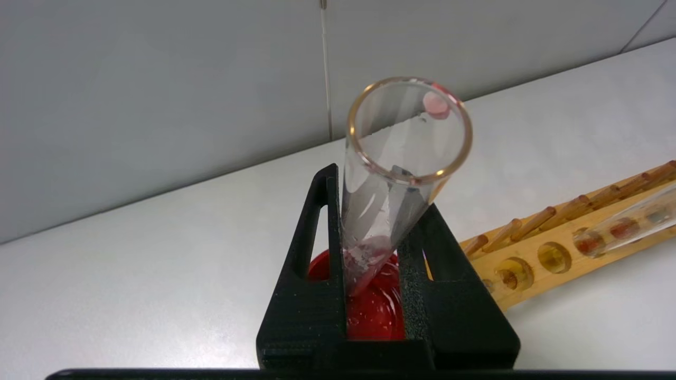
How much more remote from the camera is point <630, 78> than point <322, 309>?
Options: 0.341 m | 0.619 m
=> 0.341 m
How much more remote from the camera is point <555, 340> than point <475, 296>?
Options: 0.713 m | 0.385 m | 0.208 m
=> 0.208 m
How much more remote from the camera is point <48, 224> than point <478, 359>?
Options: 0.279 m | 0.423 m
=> 0.279 m
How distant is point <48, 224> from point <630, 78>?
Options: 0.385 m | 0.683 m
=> 0.683 m
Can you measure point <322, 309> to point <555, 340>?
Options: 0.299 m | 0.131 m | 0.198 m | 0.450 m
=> 0.299 m
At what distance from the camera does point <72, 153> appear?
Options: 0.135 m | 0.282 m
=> 0.282 m
